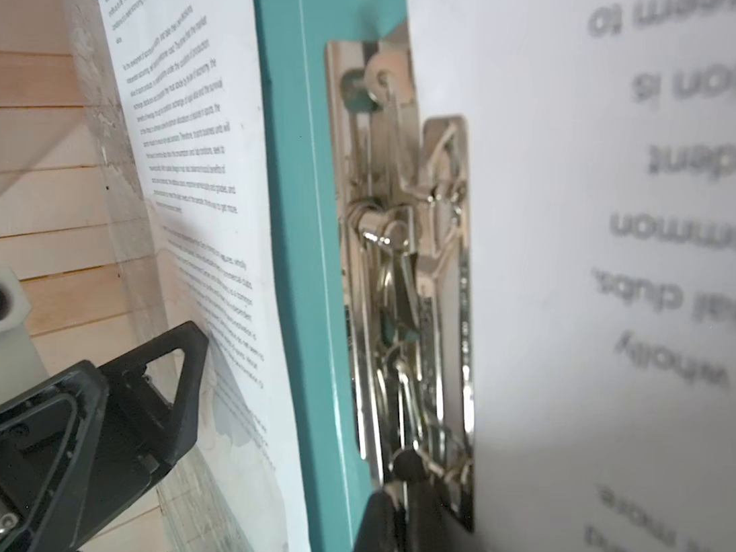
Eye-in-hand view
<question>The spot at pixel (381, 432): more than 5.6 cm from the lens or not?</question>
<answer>Yep.</answer>
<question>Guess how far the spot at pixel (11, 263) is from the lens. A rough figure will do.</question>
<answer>55 cm.</answer>
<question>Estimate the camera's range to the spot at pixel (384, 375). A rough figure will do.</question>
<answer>9 cm.</answer>
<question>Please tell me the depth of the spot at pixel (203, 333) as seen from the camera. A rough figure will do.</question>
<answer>24 cm.</answer>
